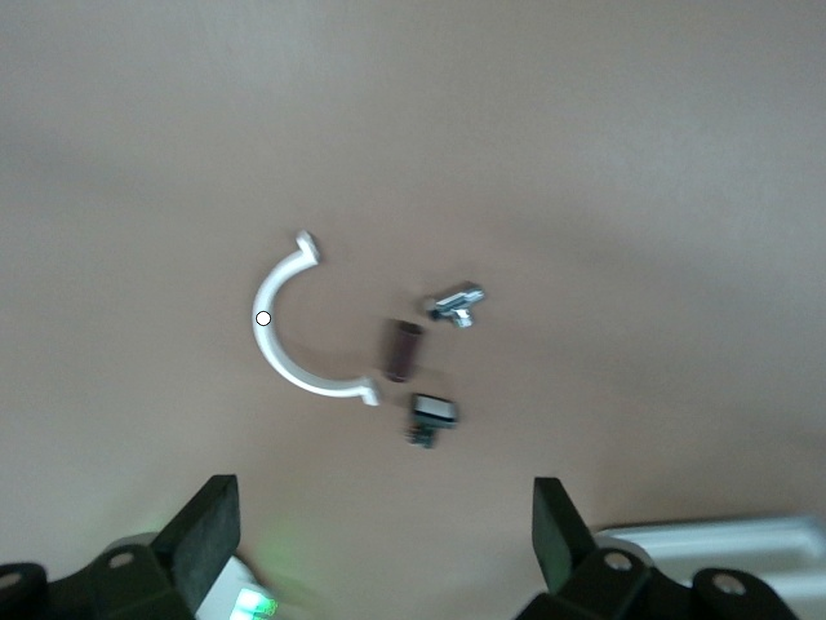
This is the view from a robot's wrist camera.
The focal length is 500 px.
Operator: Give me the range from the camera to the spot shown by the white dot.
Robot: 521 mm.
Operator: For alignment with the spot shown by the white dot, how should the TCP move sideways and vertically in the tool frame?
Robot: 150 mm left, 28 mm up.
